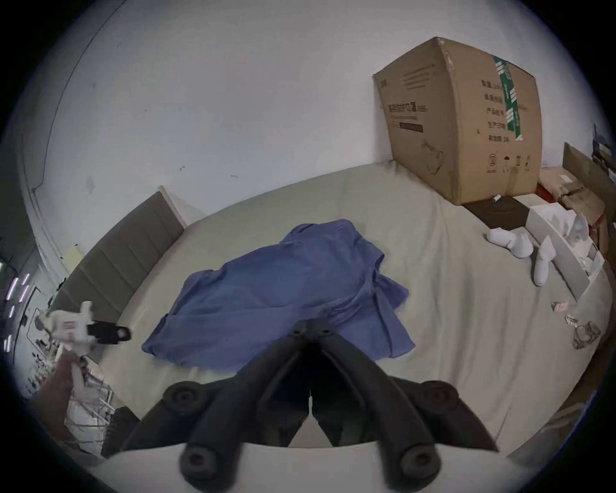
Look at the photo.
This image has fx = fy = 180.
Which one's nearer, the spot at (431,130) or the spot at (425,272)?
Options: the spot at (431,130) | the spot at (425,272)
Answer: the spot at (425,272)
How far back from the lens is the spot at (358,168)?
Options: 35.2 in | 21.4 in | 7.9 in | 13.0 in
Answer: 35.2 in
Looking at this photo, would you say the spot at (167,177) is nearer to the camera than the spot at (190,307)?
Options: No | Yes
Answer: No
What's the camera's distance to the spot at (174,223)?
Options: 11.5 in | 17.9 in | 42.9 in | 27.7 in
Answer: 42.9 in
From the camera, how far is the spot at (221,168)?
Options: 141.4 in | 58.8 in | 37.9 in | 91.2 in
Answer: 37.9 in
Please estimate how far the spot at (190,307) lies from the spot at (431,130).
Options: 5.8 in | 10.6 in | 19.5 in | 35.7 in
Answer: 35.7 in
